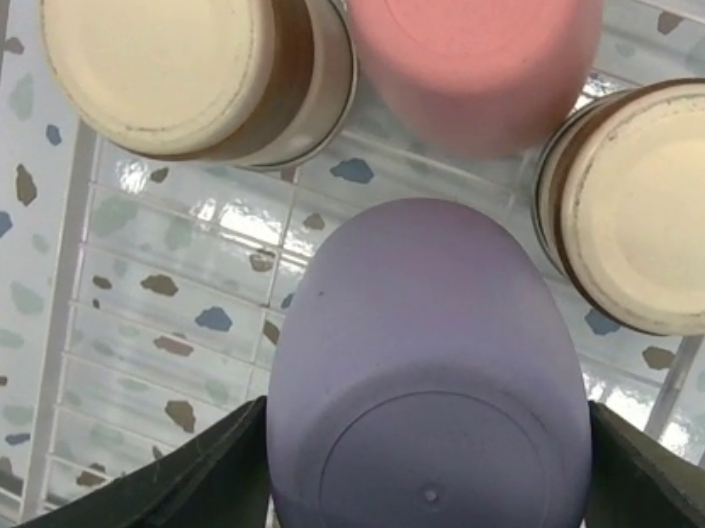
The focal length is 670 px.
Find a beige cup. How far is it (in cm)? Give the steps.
Pixel: (678, 209)
Endpoints: (676, 82), (676, 333)
Size in the image = 333 - 82 = 251 px
Actual size ~ 6.4 cm
Depth = focal length * actual size / size in the image = 670 * 6.4 / 251 = 17.1 cm
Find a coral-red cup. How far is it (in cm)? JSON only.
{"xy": [474, 14], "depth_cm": 14.4}
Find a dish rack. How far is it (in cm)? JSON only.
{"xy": [179, 260], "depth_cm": 32.9}
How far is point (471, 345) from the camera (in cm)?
10.9
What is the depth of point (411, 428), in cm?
10.7
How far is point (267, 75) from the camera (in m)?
0.180
